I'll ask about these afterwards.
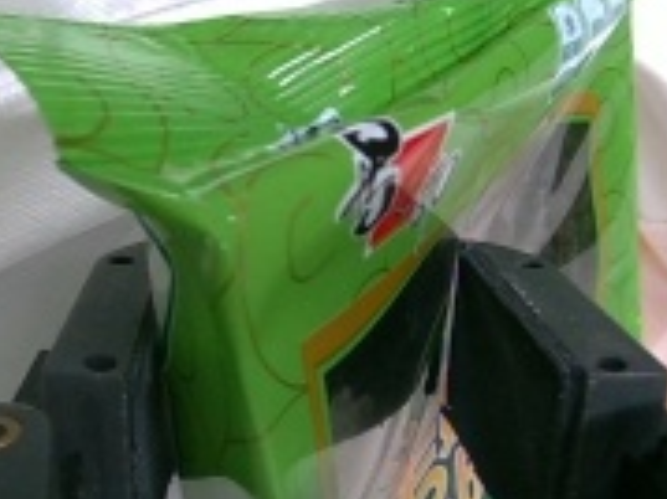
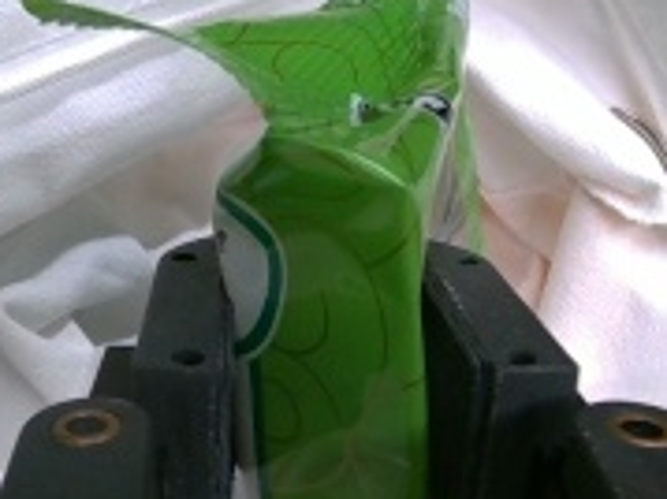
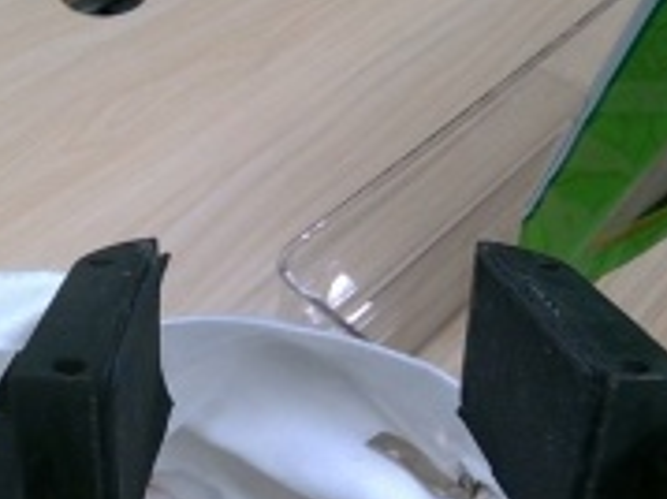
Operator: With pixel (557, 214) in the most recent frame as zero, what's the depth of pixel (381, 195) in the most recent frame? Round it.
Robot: 0.21 m
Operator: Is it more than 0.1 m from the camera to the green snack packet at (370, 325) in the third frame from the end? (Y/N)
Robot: N
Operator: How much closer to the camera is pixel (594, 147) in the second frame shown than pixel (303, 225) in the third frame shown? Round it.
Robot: 0.16 m
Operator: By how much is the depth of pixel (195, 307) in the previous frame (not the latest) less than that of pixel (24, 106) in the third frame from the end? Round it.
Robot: 0.02 m
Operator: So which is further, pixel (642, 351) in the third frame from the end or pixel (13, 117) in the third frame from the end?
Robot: Pixel (13, 117) in the third frame from the end
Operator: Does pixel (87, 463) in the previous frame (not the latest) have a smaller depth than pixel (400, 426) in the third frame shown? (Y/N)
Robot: Y
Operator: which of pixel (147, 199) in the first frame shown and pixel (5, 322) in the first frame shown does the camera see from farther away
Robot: Pixel (5, 322) in the first frame shown
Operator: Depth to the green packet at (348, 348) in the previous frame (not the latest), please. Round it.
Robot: 0.08 m
